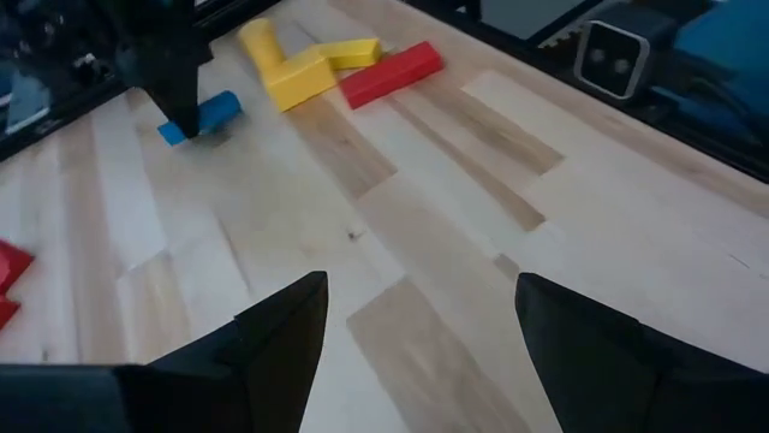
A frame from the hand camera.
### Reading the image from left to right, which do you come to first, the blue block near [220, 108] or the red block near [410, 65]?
the blue block

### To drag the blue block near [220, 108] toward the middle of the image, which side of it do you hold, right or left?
right

